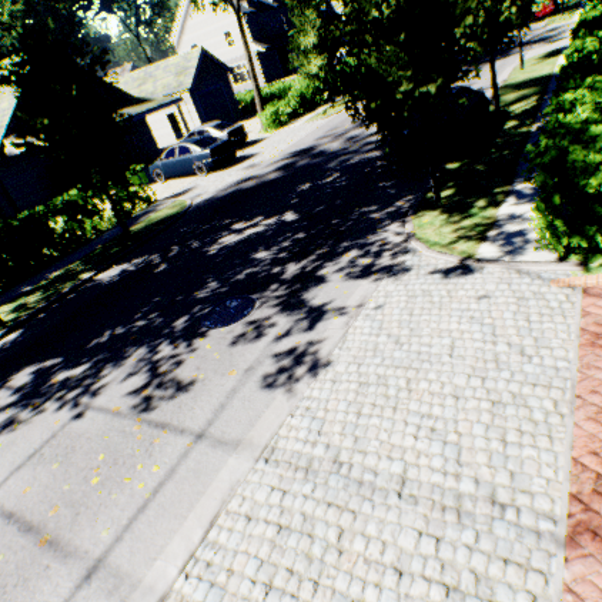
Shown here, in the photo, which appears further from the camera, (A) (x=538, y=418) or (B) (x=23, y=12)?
(B) (x=23, y=12)

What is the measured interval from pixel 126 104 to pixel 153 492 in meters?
27.4

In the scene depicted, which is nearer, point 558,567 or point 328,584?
point 558,567

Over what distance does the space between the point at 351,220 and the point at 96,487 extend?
793cm

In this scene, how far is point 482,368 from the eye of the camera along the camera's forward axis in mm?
5658

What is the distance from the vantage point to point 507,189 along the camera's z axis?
388 inches

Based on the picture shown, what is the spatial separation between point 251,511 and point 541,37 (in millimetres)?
33103

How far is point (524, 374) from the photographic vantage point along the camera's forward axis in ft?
17.7

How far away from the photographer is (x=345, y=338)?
23.3 feet

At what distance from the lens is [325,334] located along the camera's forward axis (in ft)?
24.2

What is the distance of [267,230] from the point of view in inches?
494

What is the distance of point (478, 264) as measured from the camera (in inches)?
301

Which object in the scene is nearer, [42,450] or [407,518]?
[407,518]

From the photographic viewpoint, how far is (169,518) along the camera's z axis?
17.3 ft

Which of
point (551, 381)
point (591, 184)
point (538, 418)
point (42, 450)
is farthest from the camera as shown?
point (42, 450)

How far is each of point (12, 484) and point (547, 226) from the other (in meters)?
8.71

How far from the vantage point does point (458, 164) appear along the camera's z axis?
12.1 m

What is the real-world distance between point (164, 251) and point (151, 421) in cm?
776

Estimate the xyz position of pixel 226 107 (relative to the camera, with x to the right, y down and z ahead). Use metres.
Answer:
(-6.07, -15.85, 37.32)

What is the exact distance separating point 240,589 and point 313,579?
27.6 inches

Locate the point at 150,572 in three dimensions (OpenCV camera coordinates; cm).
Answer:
(-152, 276, 475)

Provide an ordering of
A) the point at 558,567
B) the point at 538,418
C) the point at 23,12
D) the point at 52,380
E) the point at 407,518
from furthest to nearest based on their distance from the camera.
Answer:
the point at 23,12 > the point at 52,380 > the point at 538,418 > the point at 407,518 > the point at 558,567

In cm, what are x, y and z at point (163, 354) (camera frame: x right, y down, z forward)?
(-250, 97, 847)
